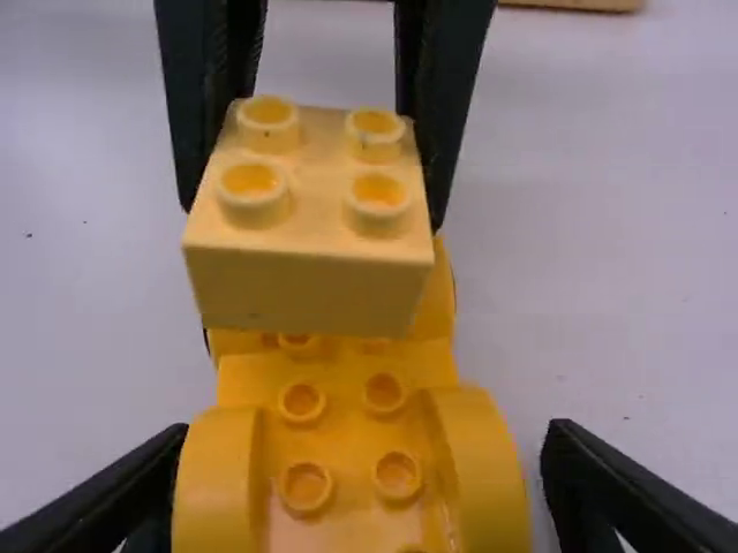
width (the block seen at (306, 286)) (millimeters):
32
